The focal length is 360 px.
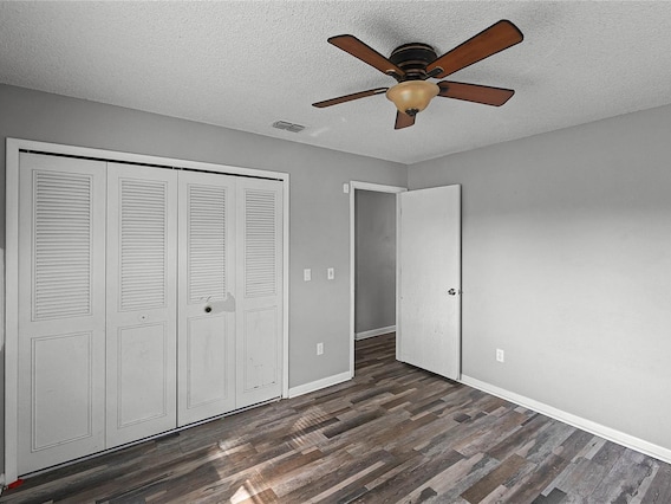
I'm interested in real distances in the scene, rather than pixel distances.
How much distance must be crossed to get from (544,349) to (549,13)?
2640mm

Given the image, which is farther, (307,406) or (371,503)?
(307,406)

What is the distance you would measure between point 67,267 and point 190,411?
142 centimetres

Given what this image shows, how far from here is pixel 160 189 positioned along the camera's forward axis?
278cm

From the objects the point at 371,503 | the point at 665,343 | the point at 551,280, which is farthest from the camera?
the point at 551,280

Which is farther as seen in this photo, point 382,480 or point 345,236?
point 345,236

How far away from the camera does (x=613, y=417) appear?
2.67 m

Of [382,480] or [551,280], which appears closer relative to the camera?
[382,480]

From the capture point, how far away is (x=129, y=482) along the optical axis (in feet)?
7.51

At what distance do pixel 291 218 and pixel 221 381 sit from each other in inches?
62.2

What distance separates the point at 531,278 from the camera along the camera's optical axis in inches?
125

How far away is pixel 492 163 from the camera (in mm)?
3504

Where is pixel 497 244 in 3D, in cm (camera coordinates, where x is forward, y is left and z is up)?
(344, -161, 8)

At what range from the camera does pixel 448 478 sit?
225 centimetres

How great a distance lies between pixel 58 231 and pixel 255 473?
206 centimetres

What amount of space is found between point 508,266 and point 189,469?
3086mm

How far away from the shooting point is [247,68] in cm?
207

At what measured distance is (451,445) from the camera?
2.61 metres

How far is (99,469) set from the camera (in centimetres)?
242

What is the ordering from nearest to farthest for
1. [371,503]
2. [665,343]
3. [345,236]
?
[371,503] → [665,343] → [345,236]

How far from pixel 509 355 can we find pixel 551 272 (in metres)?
0.89

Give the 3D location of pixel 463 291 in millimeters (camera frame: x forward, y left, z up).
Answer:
(3752, -1379, -424)

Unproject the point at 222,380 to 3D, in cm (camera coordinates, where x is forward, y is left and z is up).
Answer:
(308, 96, -110)
